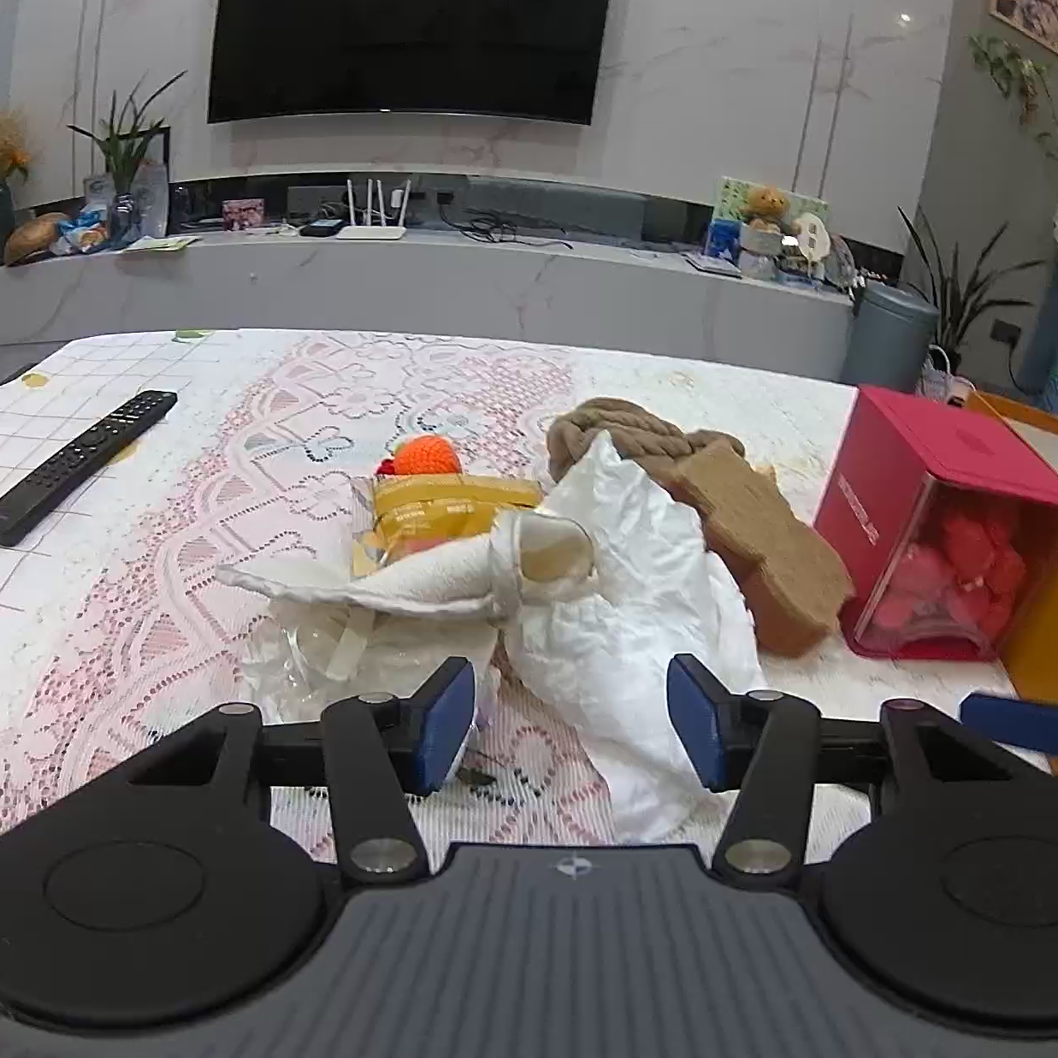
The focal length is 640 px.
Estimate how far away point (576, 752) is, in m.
0.248
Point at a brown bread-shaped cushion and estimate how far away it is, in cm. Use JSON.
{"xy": [768, 535], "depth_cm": 31.3}
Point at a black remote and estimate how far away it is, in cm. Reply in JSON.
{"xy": [75, 466], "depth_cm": 34.3}
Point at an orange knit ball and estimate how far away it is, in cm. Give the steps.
Location: (425, 457)
Endpoints: (391, 456), (456, 453)
Apparent span = √((456 − 391)² + (456 − 453)²) = 65 px
Actual span ≈ 3.8 cm
Distance from the camera = focal length × actual span / apparent span = 640 × 3.8 / 65 = 37.4 cm
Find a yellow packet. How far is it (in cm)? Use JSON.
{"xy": [434, 510], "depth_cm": 31.2}
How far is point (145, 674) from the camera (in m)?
0.237
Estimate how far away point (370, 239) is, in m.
1.570
